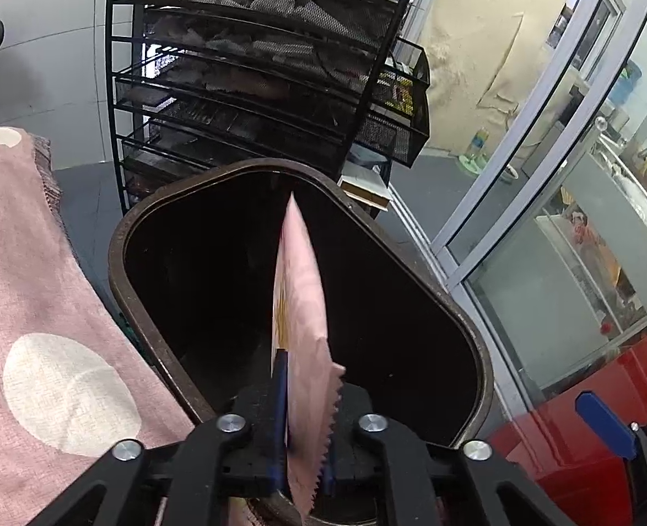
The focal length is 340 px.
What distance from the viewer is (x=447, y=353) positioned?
0.275 metres

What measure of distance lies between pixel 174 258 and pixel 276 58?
1.084ft

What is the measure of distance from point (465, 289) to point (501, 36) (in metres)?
1.266

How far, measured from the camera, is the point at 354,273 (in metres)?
0.326

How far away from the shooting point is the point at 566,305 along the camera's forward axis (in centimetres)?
82.3

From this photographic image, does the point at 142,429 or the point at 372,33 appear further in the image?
the point at 372,33

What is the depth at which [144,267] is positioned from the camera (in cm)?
25.2

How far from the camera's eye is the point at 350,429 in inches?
3.09

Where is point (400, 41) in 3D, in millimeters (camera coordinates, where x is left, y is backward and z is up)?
(-175, -611, 482)

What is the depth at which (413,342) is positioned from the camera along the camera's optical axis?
305 mm

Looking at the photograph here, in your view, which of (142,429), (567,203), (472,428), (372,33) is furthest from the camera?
(567,203)

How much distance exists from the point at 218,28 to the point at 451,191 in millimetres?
1471

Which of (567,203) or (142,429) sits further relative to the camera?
(567,203)

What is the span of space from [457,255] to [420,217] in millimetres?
286

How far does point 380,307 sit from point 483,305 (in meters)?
0.939

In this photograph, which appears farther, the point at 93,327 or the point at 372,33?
the point at 372,33

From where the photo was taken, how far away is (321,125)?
0.500 m

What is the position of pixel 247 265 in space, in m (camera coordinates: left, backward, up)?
(0.091, -0.400, -0.003)

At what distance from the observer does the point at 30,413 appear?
8.6 cm

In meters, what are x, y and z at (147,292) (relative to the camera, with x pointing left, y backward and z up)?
(0.156, -0.271, -0.026)

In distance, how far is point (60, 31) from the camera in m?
0.630

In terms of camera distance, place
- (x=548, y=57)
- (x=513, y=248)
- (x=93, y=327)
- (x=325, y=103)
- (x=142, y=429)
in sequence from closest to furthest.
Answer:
1. (x=142, y=429)
2. (x=93, y=327)
3. (x=325, y=103)
4. (x=513, y=248)
5. (x=548, y=57)

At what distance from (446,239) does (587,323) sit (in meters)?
0.606
